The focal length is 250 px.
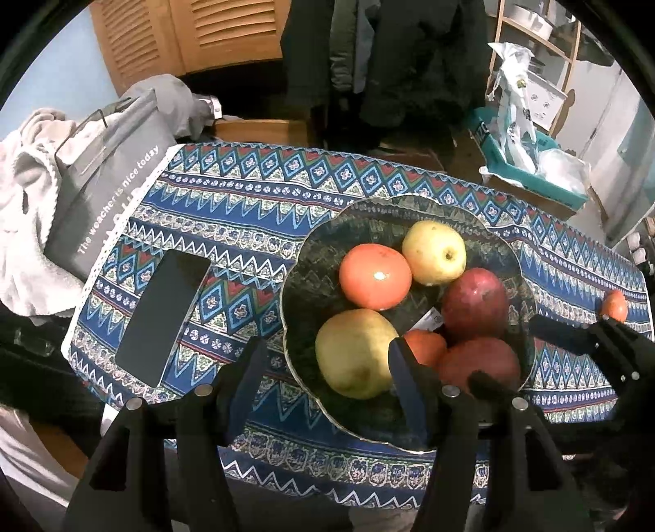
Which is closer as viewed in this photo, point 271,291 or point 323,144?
point 271,291

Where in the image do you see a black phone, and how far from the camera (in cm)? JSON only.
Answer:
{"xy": [163, 315], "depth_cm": 22.6}

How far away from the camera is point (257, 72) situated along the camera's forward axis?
549 mm

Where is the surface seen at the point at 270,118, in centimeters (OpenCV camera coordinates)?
(-17.5, -49.8, 66.5)

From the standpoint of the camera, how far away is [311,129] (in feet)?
2.17

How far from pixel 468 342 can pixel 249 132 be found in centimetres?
80.6

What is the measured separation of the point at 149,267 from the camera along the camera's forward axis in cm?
25.8

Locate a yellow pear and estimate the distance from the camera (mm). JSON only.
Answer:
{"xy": [353, 351], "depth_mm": 163}

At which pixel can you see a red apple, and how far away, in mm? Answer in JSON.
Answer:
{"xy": [475, 303], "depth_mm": 183}

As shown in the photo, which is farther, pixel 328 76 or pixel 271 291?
pixel 328 76

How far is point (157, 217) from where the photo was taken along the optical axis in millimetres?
285

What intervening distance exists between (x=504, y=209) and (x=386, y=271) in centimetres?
22.6

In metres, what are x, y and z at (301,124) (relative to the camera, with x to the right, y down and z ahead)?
(-0.069, -0.437, 0.628)

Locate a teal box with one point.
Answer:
[532, 172]

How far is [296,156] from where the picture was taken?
32.0 centimetres

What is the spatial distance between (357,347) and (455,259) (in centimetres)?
11.1

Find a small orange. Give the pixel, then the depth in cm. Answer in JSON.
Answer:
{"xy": [425, 346], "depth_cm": 18.3}

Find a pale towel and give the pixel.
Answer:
[29, 196]

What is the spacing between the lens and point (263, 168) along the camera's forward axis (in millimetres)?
320

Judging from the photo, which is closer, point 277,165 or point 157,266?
point 157,266

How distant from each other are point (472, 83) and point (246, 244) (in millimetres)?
585

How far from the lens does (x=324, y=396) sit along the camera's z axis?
166 millimetres

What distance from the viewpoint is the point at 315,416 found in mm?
191
